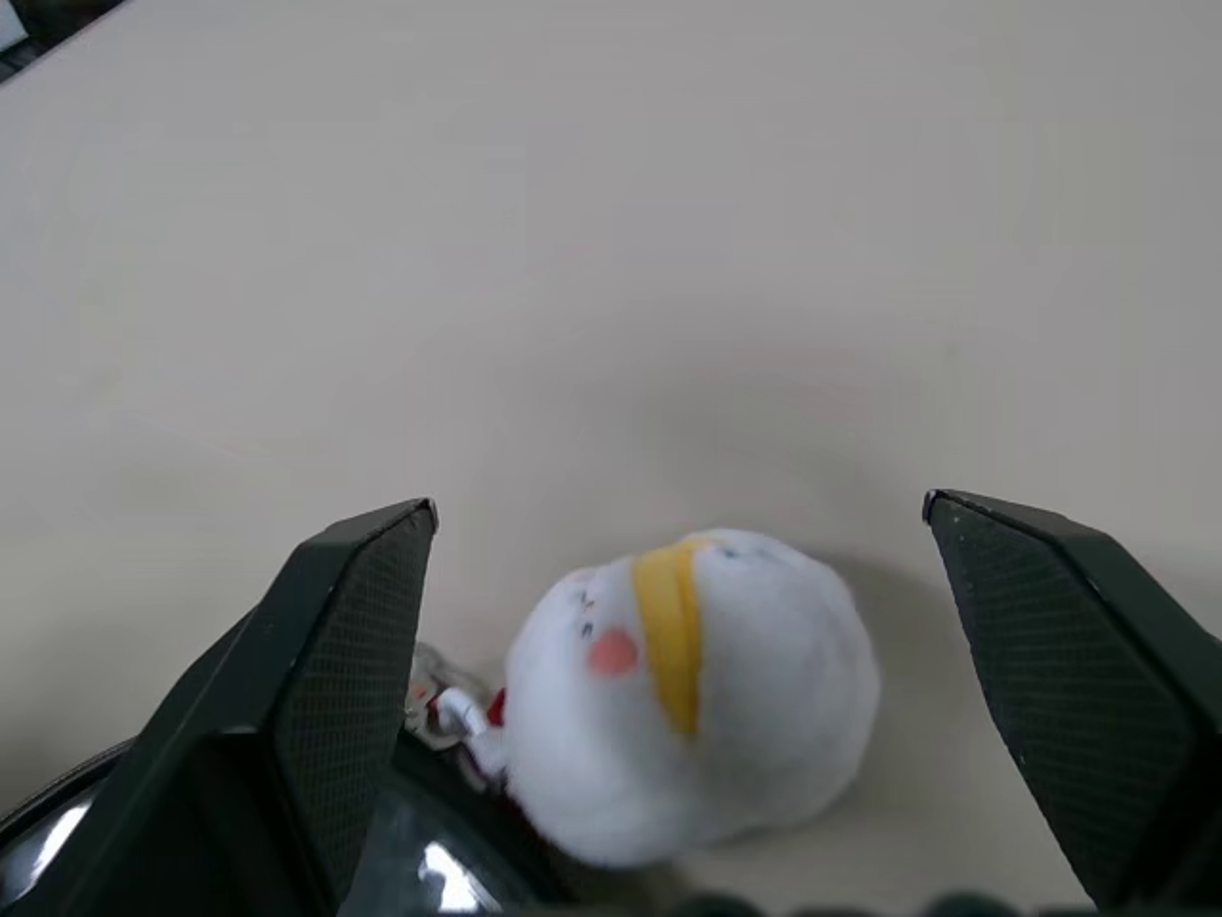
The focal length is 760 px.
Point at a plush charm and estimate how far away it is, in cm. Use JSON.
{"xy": [694, 686], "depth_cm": 12.8}
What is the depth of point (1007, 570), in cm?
8.5
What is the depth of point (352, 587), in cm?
7.4
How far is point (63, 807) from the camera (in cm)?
16.0
